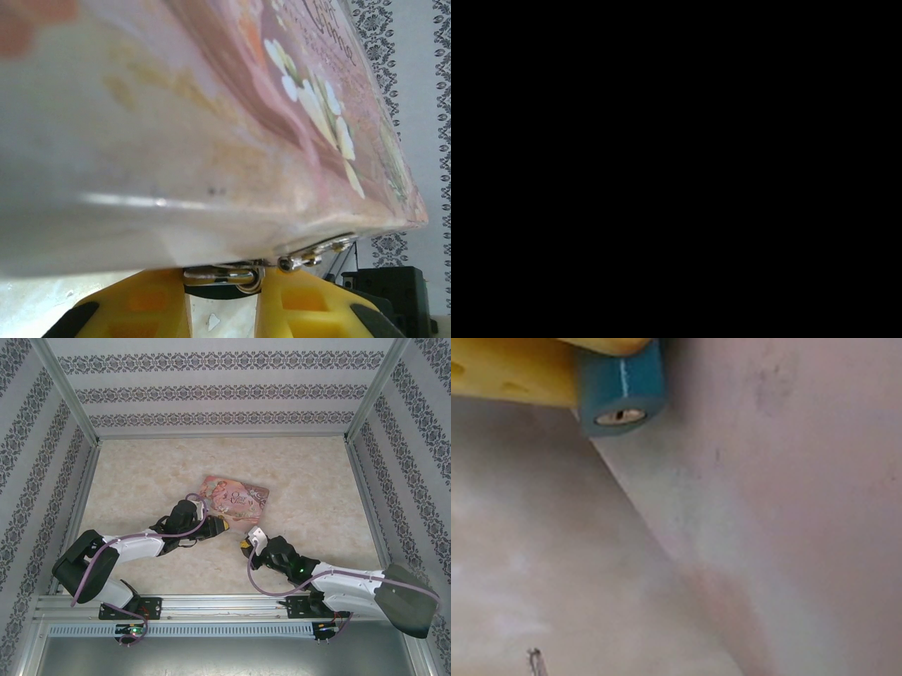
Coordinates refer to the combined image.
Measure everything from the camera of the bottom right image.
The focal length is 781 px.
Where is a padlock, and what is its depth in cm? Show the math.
Location: (622, 390)
Edge pixels: (579, 398), (665, 381)
Size in pixels = √((665 − 579)² + (398 − 381)²) = 88 px
Actual size ≈ 1.3 cm
Depth = focal length × actual size / size in pixels = 781 × 1.3 / 88 = 11.5 cm
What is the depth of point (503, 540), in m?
0.217
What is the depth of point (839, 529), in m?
0.102
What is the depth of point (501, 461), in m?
0.235
